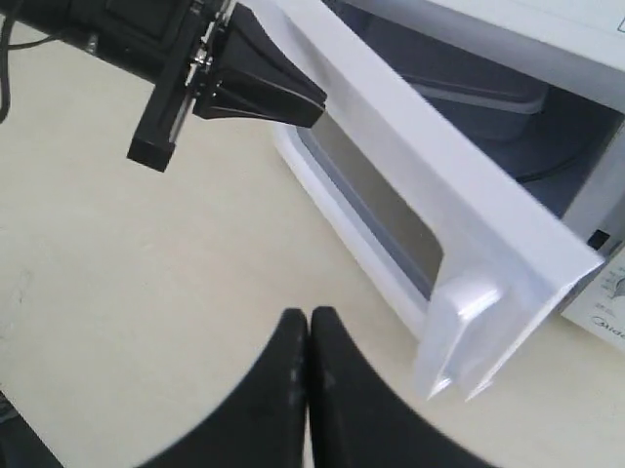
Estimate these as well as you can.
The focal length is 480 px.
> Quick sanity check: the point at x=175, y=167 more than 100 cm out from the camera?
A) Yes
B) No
B)
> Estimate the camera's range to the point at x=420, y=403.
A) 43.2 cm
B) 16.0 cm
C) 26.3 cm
A)
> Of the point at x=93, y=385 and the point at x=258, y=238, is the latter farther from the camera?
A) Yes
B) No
A)
